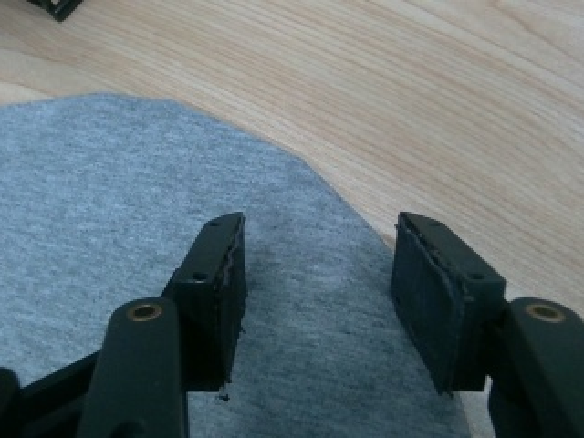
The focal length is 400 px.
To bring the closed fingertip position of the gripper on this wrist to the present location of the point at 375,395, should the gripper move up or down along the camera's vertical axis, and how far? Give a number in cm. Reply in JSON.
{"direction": "down", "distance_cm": 3.7}

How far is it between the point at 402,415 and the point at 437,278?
0.147ft

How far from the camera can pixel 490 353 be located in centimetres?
7.0

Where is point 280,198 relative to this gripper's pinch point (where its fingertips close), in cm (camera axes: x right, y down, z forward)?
(-1.1, -1.5, 0.7)

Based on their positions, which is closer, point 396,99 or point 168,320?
point 168,320

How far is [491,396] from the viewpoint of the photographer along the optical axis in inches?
2.81

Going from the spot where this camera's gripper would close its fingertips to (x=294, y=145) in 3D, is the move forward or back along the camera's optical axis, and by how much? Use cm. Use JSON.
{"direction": "forward", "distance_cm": 1.8}

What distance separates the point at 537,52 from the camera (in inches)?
5.39

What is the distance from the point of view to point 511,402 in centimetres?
6.4

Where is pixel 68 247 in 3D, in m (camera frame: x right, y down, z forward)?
(-0.068, 0.009, 0.119)

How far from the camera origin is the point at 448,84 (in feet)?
0.442

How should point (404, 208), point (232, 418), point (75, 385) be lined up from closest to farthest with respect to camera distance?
1. point (75, 385)
2. point (232, 418)
3. point (404, 208)

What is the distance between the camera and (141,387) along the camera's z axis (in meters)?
0.051

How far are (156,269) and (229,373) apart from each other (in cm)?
5.0

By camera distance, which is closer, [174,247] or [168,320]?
[168,320]

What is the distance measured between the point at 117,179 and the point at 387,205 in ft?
0.280

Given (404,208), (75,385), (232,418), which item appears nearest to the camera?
(75,385)

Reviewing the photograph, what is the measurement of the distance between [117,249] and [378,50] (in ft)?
0.362

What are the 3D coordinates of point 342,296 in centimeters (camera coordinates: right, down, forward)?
(1.4, 2.2, 11.1)

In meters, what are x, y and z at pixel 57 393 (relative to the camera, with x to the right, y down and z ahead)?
(-0.037, 0.028, 0.062)

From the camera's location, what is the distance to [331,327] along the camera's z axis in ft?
0.355

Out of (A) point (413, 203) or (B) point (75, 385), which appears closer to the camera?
(B) point (75, 385)

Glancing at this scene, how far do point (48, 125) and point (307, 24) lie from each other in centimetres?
9.8

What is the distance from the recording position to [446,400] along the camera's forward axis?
94 mm

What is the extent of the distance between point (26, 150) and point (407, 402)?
0.140m

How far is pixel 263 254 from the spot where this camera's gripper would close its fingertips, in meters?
0.016

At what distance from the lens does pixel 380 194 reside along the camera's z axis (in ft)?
0.404
